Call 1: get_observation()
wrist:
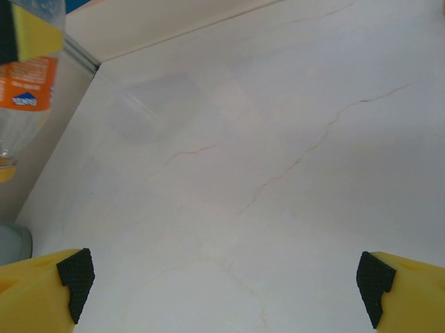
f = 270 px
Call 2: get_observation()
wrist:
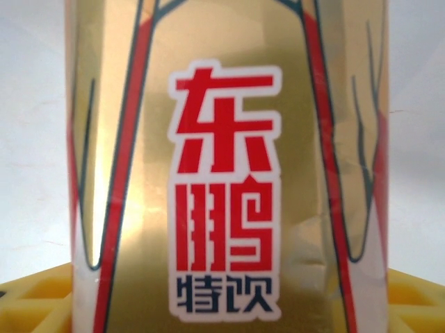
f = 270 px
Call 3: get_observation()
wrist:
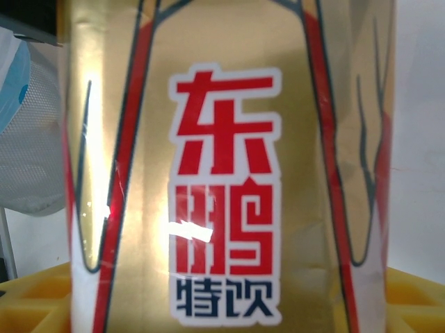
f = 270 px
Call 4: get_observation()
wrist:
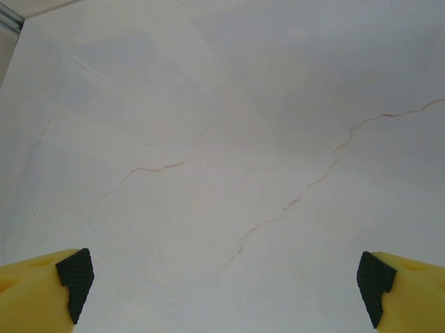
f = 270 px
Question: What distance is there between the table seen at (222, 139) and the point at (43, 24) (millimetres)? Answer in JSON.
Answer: {"answer_mm": 489}

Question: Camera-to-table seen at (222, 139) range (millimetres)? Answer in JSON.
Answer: {"answer_mm": 273}

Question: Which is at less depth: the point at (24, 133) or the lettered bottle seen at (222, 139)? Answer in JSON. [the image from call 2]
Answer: {"answer": "lettered bottle seen at (222, 139)"}

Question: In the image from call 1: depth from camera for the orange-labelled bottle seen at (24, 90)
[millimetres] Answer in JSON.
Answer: {"answer_mm": 223}

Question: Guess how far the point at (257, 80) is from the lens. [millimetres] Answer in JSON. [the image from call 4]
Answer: {"answer_mm": 272}

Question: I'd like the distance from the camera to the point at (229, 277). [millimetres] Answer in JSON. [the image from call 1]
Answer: {"answer_mm": 282}

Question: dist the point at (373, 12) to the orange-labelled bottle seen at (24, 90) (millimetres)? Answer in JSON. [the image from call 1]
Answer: {"answer_mm": 400}

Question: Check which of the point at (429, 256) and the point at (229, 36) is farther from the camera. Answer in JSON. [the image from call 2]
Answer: {"answer": "point at (429, 256)"}

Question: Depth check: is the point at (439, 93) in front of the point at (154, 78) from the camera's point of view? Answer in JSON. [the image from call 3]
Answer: {"answer": false}

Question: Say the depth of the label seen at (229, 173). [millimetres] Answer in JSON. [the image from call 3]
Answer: {"answer_mm": 50}

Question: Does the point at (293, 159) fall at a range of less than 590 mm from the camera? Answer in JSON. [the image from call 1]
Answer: {"answer": true}

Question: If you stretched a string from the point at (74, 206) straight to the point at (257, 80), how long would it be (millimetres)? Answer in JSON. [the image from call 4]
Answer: {"answer_mm": 272}

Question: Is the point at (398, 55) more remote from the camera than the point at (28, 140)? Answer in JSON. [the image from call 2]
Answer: {"answer": false}

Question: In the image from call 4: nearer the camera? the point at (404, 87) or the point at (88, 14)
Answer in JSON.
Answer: {"answer": "point at (404, 87)"}

